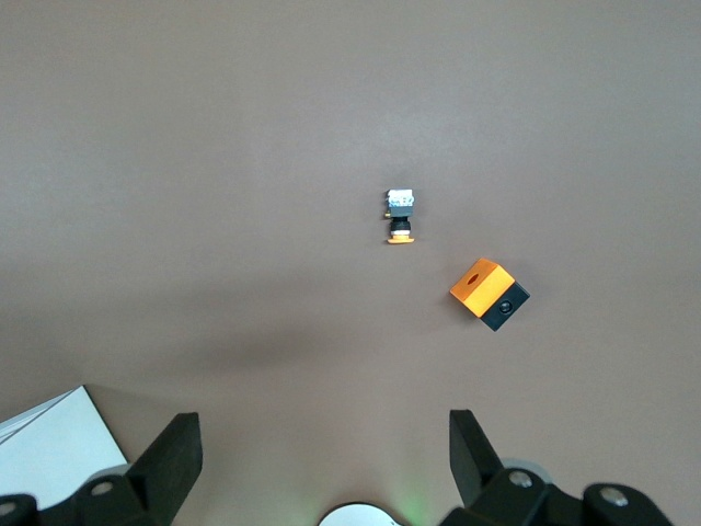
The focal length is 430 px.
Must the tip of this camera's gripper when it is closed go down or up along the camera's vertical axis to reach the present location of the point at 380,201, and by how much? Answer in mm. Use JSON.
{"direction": "up", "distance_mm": 154}

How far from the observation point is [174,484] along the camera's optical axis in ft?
0.42

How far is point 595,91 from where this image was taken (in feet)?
2.00

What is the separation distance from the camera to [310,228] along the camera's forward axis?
0.63 meters

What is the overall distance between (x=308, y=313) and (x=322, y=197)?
0.18m

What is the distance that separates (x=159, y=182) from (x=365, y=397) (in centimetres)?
45.1

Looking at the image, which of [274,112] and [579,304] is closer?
[274,112]

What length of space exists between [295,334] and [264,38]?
0.43 meters

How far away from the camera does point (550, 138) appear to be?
2.033ft

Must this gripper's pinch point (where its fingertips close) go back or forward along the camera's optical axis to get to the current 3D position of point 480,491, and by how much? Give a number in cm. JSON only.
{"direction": "back", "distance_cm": 4.9}

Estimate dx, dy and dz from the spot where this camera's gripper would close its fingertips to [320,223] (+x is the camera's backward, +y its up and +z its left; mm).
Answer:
(-465, 121, 38)

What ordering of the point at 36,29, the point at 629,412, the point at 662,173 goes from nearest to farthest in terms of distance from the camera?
1. the point at 36,29
2. the point at 662,173
3. the point at 629,412

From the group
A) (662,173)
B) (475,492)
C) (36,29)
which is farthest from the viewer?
(662,173)

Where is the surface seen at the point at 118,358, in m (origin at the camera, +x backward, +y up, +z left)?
(-0.650, -0.145, 0.362)

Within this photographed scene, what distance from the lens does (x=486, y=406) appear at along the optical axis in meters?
0.69

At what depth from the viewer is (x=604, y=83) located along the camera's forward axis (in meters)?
0.61

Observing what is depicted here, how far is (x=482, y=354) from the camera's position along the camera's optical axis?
2.203ft

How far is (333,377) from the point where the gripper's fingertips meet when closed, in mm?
519

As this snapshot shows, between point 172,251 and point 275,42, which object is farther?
point 172,251

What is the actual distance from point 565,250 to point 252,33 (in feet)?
1.83

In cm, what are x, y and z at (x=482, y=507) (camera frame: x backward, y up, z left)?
(-9.6, -5.5, -2.9)

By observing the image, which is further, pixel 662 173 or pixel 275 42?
pixel 662 173

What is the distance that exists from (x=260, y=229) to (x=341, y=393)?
11.30 inches

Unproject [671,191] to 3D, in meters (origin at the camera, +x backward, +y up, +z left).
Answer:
(-0.638, 0.112, -0.485)

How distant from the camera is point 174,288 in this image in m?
0.64

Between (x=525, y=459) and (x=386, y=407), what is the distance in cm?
25.6

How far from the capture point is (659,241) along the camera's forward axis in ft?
2.13
